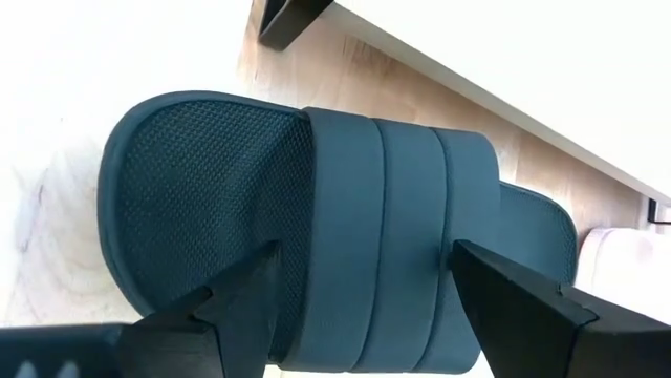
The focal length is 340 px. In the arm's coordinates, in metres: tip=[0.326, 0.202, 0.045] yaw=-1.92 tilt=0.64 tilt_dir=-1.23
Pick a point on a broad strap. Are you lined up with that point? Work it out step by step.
Broad strap: at (388, 242)
Where the gripper would land if it went straight down: (369, 252)
Error right in the image: about -0.004 m
Error up in the image: about 0.005 m
Image right, in the arm's axes = (cos(yaw), sin(yaw)) = (cos(-1.92), sin(-1.92)) = (-0.342, -0.940)
Image up, in the arm's axes = (-sin(yaw), cos(yaw)) = (0.940, -0.342)
Move = error right * image right + error up * image up = -0.004 * (-0.342, -0.940) + 0.005 * (0.940, -0.342) = (0.006, 0.002) m
New position = tip + move = (0.326, 0.202) + (0.006, 0.002) = (0.332, 0.204) m
Length of the move = sqrt(0.006^2 + 0.002^2) = 0.006 m
Lined up (within 0.02 m)? 0.006 < 0.02, so yes
